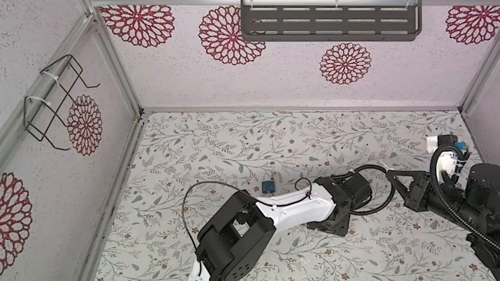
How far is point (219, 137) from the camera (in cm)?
116.3
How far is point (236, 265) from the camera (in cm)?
52.8
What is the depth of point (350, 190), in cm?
76.5
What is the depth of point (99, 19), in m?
0.99
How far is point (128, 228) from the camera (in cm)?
94.9
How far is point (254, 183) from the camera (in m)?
1.04
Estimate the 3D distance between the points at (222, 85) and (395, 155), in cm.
62.9
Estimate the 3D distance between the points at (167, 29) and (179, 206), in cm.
52.3
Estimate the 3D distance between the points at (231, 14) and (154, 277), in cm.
73.9
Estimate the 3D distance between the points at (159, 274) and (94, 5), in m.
0.74
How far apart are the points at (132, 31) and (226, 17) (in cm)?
28.7
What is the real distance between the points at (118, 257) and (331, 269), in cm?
55.1
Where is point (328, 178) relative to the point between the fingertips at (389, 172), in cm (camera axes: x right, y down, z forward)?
-12.2, 1.4, 2.1
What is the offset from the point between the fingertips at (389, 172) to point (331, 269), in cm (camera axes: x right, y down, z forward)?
-9.6, 25.9, 16.9
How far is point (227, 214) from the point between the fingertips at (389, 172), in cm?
34.1
